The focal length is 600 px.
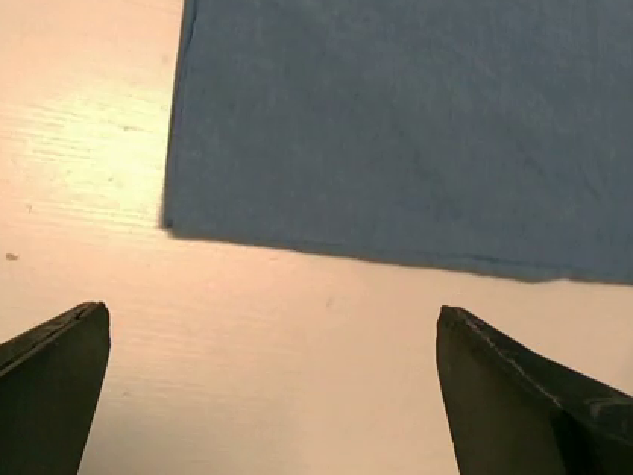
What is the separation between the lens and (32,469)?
0.346 feet

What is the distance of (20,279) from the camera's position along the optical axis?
338 mm

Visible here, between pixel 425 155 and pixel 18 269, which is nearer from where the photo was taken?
pixel 18 269

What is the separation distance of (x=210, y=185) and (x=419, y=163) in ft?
0.50

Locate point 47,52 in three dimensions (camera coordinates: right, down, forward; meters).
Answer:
(-0.161, -0.111, 0.351)

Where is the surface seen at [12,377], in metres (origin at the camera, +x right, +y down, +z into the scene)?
(-0.052, 0.024, 0.098)

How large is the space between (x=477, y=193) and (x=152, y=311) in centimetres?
24.8

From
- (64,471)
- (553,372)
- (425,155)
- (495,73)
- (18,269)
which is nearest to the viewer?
(553,372)

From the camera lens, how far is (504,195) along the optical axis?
45.6cm

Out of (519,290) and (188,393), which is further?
(519,290)

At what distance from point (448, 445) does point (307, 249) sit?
0.18 m

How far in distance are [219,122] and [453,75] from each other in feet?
0.60

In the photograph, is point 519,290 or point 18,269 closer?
point 18,269

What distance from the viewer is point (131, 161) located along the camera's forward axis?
14.37 inches

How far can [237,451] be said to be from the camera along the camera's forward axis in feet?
1.24

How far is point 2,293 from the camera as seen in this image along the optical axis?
13.16 inches

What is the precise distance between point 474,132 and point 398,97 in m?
0.07

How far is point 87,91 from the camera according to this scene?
0.36 m

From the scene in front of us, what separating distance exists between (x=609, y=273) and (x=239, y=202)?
310 millimetres

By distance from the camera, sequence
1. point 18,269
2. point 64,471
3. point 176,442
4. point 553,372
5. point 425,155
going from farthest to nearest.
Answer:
point 425,155
point 176,442
point 18,269
point 64,471
point 553,372

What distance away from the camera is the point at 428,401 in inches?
16.93

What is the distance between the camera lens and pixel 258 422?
1.260 ft

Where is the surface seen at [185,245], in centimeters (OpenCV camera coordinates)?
(-8.3, 0.5, 37.4)
